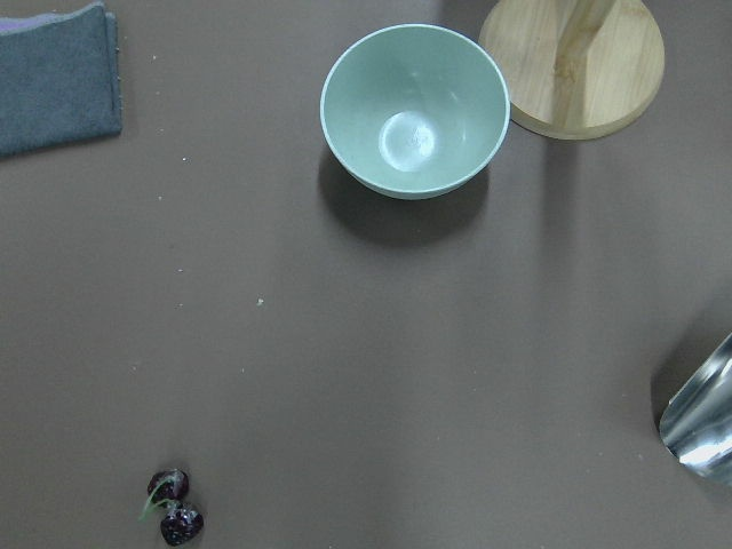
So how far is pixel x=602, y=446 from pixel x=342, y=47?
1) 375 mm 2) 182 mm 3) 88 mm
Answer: 1
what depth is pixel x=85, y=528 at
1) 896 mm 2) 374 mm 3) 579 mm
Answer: 2
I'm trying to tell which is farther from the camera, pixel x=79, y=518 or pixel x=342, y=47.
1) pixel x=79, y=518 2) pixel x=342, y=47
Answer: 2
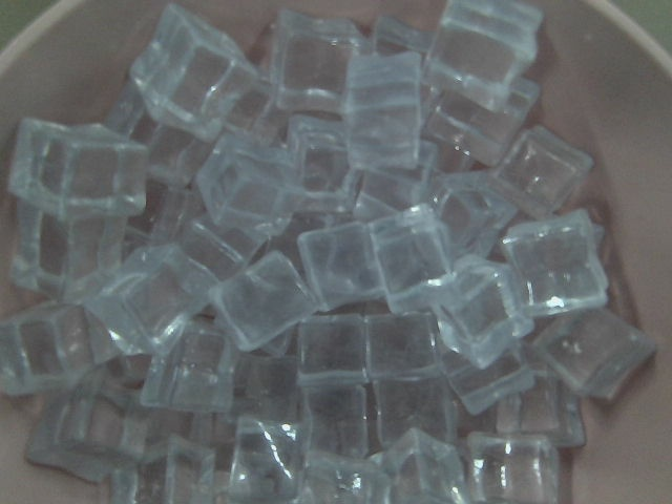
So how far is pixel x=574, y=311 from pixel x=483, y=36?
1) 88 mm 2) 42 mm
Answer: 1
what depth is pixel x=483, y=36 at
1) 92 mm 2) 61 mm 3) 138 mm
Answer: 3
